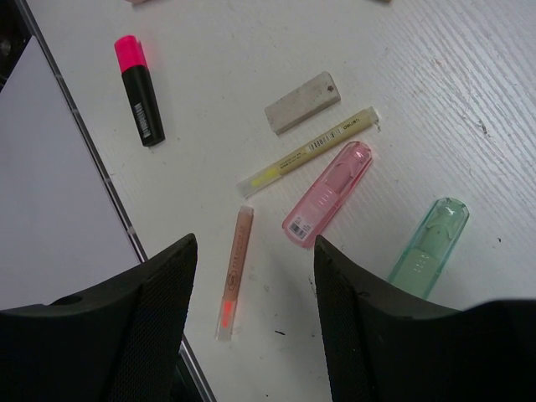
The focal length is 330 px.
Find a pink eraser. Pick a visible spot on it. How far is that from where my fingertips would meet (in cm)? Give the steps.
Where the fingertips would meet: at (254, 242), depth ≈ 14.9 cm
Pink eraser: at (327, 195), depth ≈ 22.9 cm
Forward = object depth − fingertip depth = 22.9 − 14.9 = 8.0 cm
Right of the fingertips ≈ 4.8 cm
Down from the fingertips ≈ -2.4 cm
Straight-line distance = √(forward² + right² + down²) = √(8.0² + 4.8² + (-2.4)²) = 9.6 cm
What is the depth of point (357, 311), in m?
0.08
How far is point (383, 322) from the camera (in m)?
0.06
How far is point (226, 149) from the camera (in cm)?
28.1
